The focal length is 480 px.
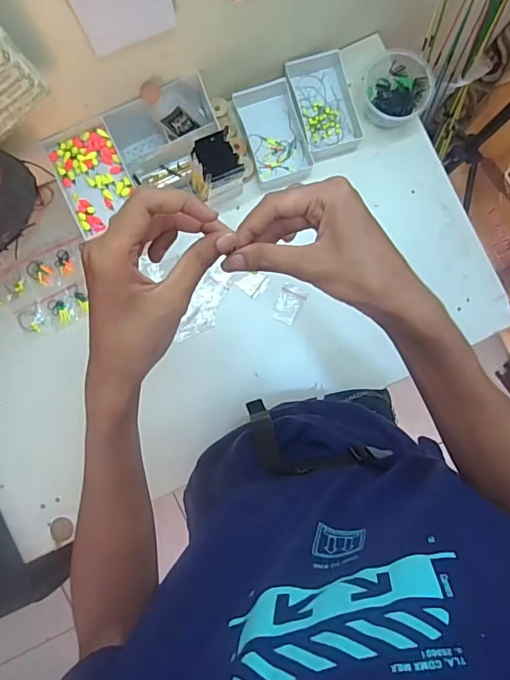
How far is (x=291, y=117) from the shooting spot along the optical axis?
28.92 inches

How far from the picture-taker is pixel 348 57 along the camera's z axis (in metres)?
0.717

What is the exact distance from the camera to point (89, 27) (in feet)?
1.568

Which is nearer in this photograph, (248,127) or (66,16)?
(66,16)

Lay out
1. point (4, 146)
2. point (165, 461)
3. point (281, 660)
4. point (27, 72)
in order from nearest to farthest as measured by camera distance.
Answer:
point (281, 660) < point (27, 72) < point (4, 146) < point (165, 461)

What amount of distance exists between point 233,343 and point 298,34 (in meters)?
0.444

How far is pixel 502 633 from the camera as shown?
0.223 m

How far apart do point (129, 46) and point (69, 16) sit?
0.259 feet

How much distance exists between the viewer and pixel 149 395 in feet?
2.312

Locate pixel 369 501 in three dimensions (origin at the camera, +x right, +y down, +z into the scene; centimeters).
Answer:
(9.2, 12.9, 38.6)

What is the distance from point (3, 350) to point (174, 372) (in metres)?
0.254

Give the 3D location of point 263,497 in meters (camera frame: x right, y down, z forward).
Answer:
(0.007, 0.142, 0.438)

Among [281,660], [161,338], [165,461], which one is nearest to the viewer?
[281,660]

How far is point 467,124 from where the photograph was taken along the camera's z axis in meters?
1.158

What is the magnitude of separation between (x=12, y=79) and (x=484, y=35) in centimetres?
61.2

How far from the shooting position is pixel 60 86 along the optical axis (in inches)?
21.73

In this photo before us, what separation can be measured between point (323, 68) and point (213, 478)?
61.9cm

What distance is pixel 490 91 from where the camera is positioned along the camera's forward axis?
1.036 meters

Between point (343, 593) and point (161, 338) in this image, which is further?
point (161, 338)

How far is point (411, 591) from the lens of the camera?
257 mm

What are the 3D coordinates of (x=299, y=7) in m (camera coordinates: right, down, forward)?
(0.058, -0.430, 0.626)

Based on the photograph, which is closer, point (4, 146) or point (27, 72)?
point (27, 72)

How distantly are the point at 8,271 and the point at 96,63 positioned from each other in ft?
1.080
